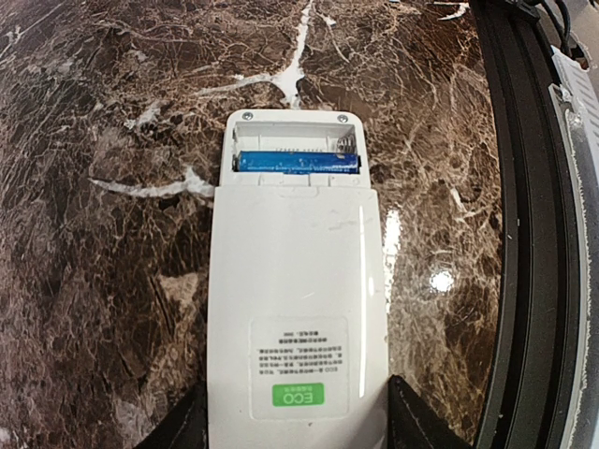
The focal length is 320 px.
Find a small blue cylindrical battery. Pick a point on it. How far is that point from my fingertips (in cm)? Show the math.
Where the fingertips would meet: at (299, 395), depth ≈ 9.2 cm
Small blue cylindrical battery: at (290, 163), depth ≈ 11.0 cm
Ahead = object depth - fingertip depth = 11.0 - 9.2 = 1.8 cm
Right of the fingertips ≈ -0.3 cm
Down from the fingertips ≈ -7.6 cm
Straight-line distance = √(ahead² + right² + down²) = √(1.8² + (-0.3)² + (-7.6)²) = 7.8 cm
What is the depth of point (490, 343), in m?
0.11
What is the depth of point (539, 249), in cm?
12.2
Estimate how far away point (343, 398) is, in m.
0.08
